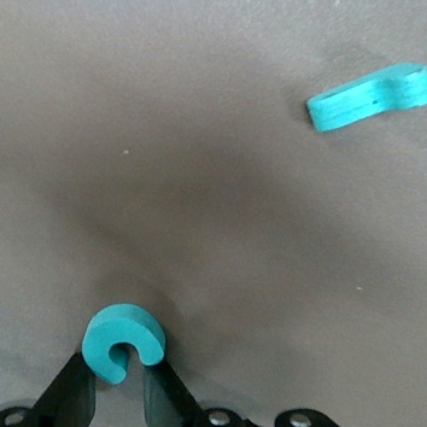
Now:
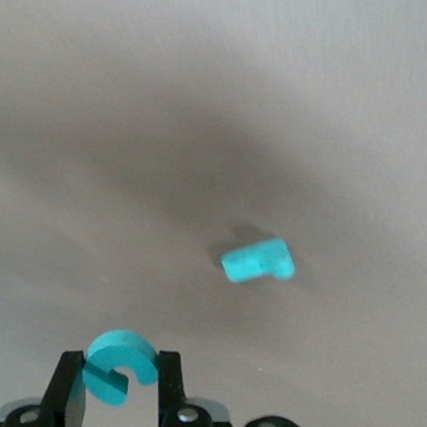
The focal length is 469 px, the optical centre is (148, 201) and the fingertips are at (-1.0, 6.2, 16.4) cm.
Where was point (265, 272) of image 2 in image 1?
[383, 107]
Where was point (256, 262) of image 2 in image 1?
[367, 95]
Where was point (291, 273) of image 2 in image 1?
out of view
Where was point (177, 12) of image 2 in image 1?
out of view
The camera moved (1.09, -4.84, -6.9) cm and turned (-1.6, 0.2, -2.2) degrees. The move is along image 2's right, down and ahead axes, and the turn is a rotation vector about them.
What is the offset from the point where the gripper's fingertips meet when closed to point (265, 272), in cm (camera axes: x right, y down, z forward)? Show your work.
Same point in image 1: (383, 107)
Lens distortion: small
Corrected for the turn = (383, 107) rotated by (1.6, -0.2, 2.2) degrees = (386, 103)
Parallax in y = 103 − 272 = -169 px
Pixels from centre = 103 − 201 = -98 px
Depth = (focal length × move down − pixels from centre × move ahead) ÷ parallax = (469 × (-4.84) − (-98) × (-6.9)) ÷ (-169) = (-2269.96 − 676.2) ÷ (-169) = -2946.16 ÷ (-169) = 17.4 cm
Right of the camera = (x − centre x) × depth ÷ focal length = (265 − 148) × 17.4 ÷ 469 = 4.3 cm
Down from the camera = (y − centre y) × depth ÷ focal length = (272 − 201) × 17.4 ÷ 469 = 2.6 cm
From the fingertips = (right, down, depth) − fingertips = (4.3, 2.6, 17.4) − (-1.0, 6.2, 16.4) = (5.3, -3.6, 1.0) cm
Is that point where the fingertips would close? no
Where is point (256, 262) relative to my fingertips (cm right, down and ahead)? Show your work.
Same point in image 1: (367, 95)
Lens distortion: small
Corrected for the turn = (367, 95) rotated by (1.6, -0.2, 2.2) degrees = (371, 90)
Parallax in y = 90 − 262 = -172 px
Pixels from centre = 90 − 201 = -111 px
Depth = (focal length × move down − pixels from centre × move ahead) ÷ parallax = (469 × (-4.84) − (-111) × (-6.9)) ÷ (-172) = (-2269.96 − 765.9) ÷ (-172) = -3035.86 ÷ (-172) = 17.7 cm
Right of the camera = (x − centre x) × depth ÷ focal length = (256 − 148) × 17.7 ÷ 469 = 4.1 cm
Down from the camera = (y − centre y) × depth ÷ focal length = (262 − 201) × 17.7 ÷ 469 = 2.3 cm
From the fingertips = (right, down, depth) − fingertips = (4.1, 2.3, 17.7) − (-1.0, 6.2, 16.4) = (5.1, -3.9, 1.3) cm
Is that point where the fingertips would close? no
